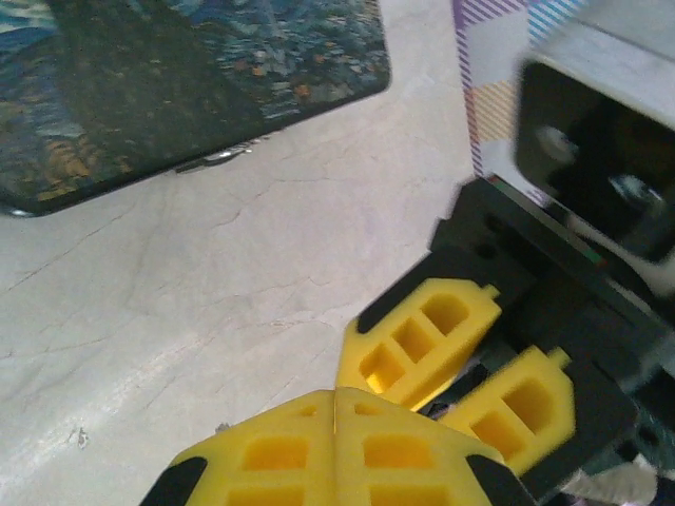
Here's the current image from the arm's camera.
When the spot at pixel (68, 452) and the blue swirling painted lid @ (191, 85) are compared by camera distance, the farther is the spot at pixel (68, 452).
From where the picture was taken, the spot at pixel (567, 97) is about 73 mm away.
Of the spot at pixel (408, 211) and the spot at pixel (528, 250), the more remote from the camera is the spot at pixel (408, 211).
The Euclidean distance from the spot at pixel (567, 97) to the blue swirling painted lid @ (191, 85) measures 141 mm.
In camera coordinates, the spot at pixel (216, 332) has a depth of 281 mm.
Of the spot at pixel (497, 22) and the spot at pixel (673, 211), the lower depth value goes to the spot at pixel (673, 211).
